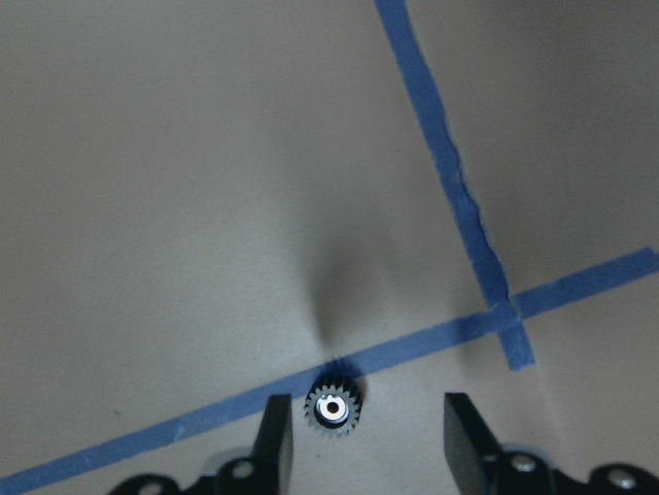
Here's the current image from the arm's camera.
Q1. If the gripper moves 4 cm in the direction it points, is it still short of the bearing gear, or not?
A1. No

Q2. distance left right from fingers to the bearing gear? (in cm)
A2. 1.1 to the left

